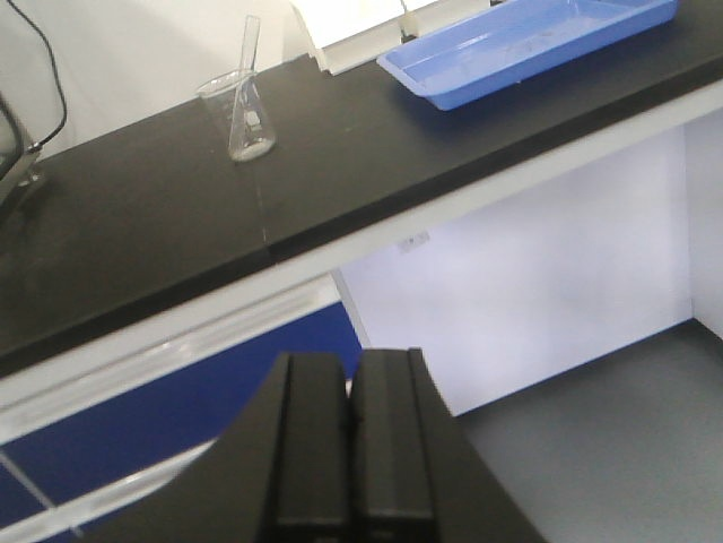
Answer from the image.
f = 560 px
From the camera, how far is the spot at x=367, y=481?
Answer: 8.1 centimeters
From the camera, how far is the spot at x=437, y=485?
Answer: 7.9 centimeters
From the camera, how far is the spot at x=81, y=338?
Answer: 53.7 centimeters
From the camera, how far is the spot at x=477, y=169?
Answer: 53.6 centimeters
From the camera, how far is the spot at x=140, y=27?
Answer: 109.7 centimeters
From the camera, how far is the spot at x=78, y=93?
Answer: 112.8 centimeters
